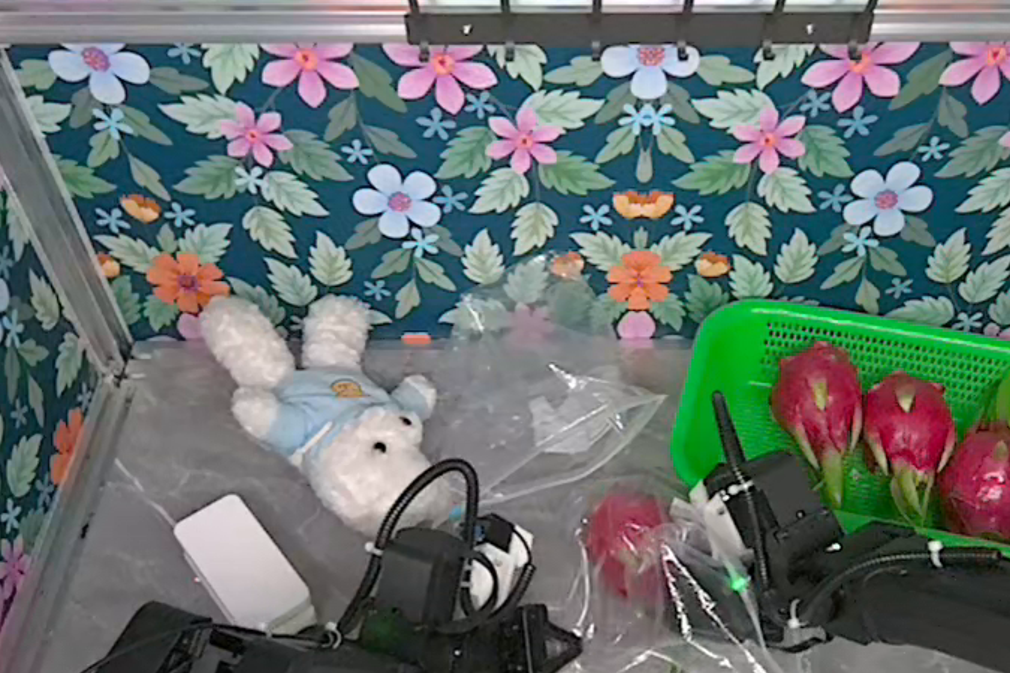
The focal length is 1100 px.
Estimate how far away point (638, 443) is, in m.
1.023
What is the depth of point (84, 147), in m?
1.061
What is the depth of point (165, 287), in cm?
119.4
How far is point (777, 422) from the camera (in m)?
1.112
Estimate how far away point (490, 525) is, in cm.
90.9
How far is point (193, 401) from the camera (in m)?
1.183
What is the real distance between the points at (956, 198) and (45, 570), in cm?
99.3
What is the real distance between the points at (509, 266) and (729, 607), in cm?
50.0
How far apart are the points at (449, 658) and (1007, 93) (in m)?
0.725
